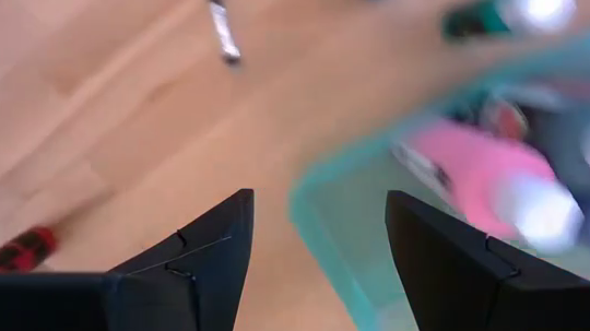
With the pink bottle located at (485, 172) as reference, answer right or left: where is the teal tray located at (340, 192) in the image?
left
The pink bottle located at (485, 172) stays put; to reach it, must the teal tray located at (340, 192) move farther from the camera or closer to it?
closer
